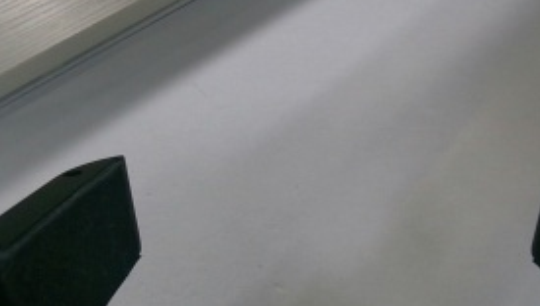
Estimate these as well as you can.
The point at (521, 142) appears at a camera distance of 0.16 m.
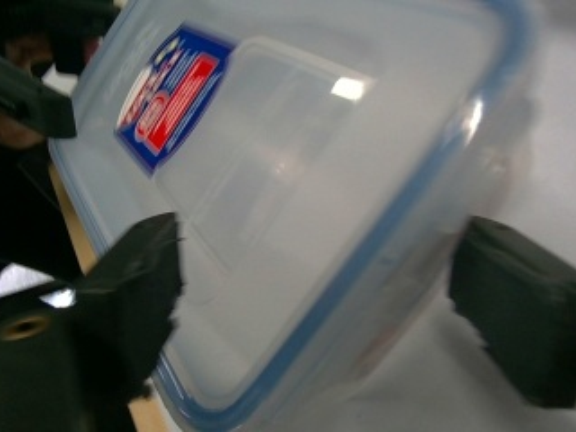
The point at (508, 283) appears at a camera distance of 0.07 m.
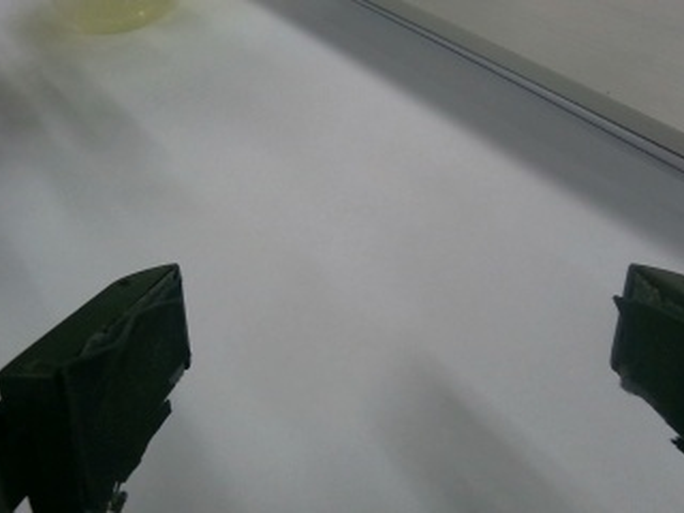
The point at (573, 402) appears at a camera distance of 0.14 m.
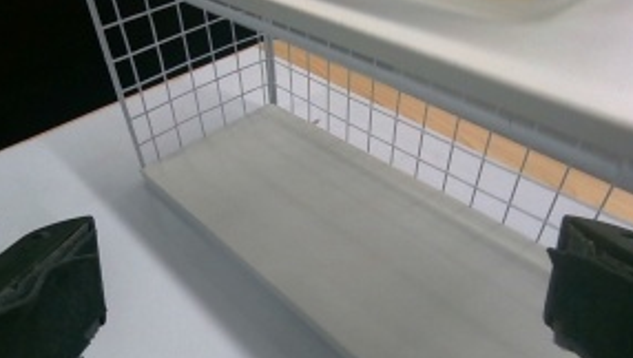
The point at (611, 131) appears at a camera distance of 0.12 m.
